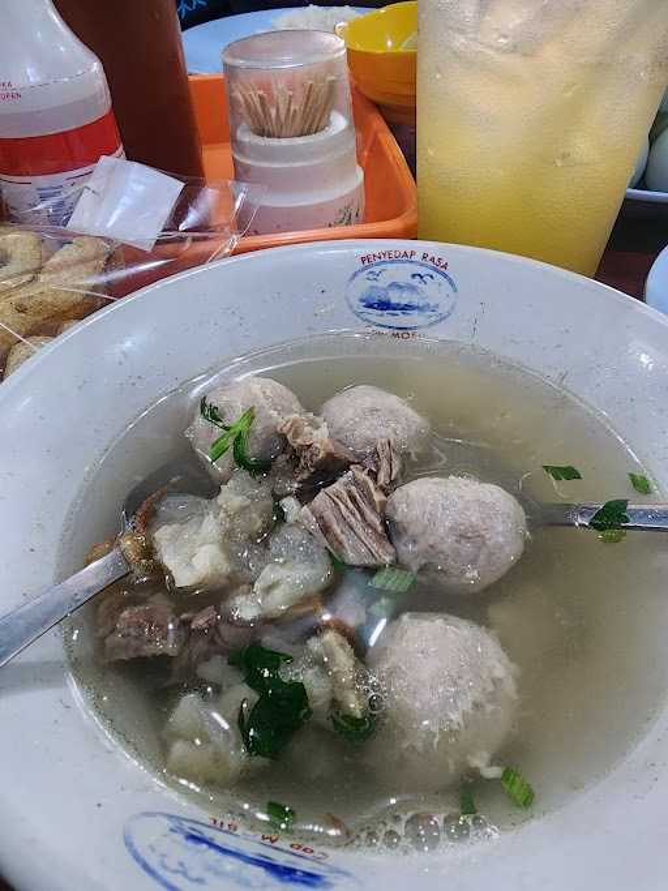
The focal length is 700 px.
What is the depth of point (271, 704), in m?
0.151
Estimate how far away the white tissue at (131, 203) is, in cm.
25.2
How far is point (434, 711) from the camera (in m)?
0.150
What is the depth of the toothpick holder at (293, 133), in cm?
27.8
